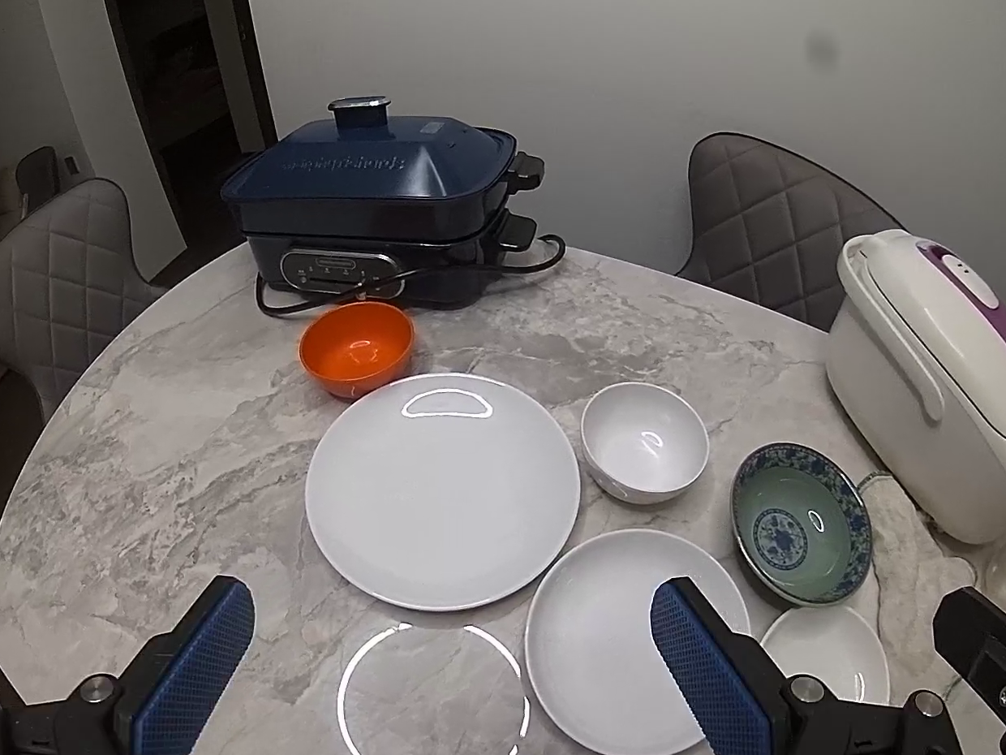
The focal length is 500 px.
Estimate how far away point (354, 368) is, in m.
0.480
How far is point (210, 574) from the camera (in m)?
0.370
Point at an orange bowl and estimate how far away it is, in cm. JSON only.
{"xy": [357, 347], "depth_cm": 49.0}
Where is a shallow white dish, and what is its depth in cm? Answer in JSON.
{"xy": [831, 644], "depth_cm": 29.9}
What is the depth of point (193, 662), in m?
0.079
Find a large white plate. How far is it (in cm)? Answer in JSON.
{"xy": [443, 487], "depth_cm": 40.8}
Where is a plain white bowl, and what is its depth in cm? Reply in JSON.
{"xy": [646, 443], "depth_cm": 42.2}
